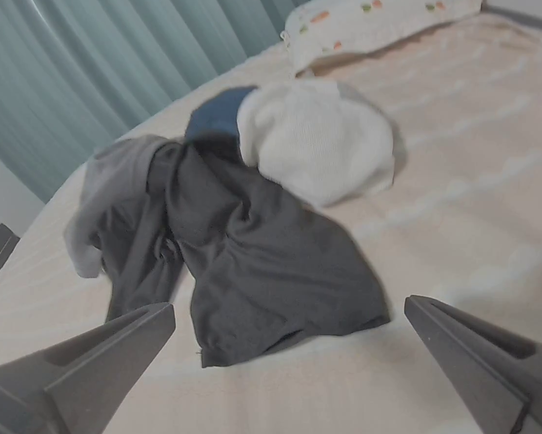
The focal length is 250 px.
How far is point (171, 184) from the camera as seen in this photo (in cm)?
24.0

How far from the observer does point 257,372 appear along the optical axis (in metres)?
0.167

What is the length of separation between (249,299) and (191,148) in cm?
14.7

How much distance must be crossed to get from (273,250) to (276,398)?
10.9 centimetres

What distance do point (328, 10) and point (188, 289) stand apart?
56.9cm

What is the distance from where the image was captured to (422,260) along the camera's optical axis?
0.515 ft

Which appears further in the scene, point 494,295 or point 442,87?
point 442,87

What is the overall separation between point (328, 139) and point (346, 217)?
6.9 cm

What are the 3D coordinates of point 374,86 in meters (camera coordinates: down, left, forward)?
(-0.192, -0.155, 0.327)

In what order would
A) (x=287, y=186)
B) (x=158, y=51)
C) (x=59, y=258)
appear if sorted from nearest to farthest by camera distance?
(x=287, y=186)
(x=59, y=258)
(x=158, y=51)

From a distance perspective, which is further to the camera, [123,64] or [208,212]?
[123,64]

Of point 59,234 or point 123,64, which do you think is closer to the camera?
point 59,234

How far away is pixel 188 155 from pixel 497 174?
0.904ft

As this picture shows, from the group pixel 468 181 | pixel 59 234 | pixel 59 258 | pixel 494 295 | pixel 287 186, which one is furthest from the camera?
pixel 59 234

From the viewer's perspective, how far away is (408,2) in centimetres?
33.4

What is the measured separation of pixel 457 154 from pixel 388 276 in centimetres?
13.2

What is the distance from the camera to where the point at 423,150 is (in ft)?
0.699

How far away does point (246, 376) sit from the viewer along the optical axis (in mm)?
169

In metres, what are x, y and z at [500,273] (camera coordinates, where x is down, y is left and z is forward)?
(0.041, -0.141, 0.122)

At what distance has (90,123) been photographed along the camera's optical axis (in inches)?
59.93

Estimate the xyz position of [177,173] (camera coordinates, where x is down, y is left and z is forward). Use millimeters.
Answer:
(-41, 92, 239)

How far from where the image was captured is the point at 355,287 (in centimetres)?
16.1

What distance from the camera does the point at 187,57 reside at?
122.5cm
